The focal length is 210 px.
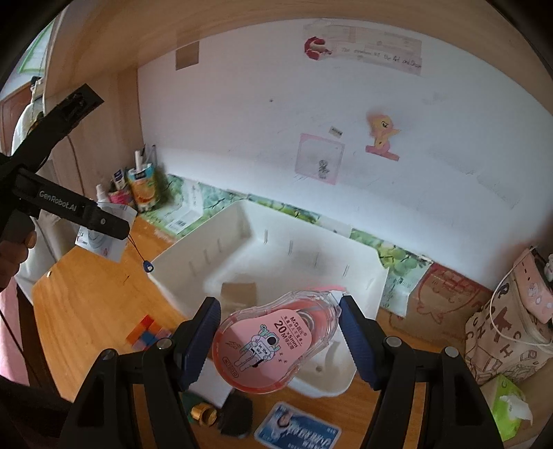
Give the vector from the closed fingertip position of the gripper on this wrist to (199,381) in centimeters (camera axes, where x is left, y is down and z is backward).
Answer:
(10.1, 13.3, -8.1)

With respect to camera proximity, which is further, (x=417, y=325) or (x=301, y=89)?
(x=417, y=325)

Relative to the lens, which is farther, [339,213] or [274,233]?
[274,233]

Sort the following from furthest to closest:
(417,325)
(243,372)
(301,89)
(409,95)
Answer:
1. (417,325)
2. (301,89)
3. (409,95)
4. (243,372)

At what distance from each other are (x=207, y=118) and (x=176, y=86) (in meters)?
0.136

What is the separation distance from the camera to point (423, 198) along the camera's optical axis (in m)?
0.255

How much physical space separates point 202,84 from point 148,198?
354 millimetres

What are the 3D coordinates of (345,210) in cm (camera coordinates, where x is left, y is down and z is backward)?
(-10.6, -5.5, -33.6)

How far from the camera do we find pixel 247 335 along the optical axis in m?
0.097

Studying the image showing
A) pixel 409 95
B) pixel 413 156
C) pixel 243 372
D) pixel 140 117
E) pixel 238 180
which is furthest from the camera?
pixel 140 117

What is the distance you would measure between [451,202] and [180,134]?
55.8cm

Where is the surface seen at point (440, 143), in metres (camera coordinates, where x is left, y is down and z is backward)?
(-0.212, -0.133, -0.200)

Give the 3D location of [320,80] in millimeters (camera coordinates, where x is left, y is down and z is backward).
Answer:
(-57, -231, -234)

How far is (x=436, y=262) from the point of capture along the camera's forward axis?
0.956 ft

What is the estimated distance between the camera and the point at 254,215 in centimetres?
42.9

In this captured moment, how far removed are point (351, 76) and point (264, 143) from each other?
186 mm

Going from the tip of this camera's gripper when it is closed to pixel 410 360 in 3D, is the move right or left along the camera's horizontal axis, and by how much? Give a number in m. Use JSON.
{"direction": "right", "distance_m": 0.048}

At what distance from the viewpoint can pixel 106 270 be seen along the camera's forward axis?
36.4cm

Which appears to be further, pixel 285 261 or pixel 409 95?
pixel 285 261

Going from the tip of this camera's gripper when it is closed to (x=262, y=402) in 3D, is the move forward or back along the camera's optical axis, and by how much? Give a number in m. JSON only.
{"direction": "forward", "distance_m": 0.092}

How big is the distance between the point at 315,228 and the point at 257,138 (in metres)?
0.190

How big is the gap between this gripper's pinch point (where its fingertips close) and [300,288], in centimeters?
24.6

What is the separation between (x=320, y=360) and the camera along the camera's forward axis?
0.876ft

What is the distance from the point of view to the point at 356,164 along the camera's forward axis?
0.285 metres

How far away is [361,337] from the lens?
8.1 cm

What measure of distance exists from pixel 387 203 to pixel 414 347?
244 millimetres

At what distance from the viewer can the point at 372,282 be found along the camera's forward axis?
13.81 inches
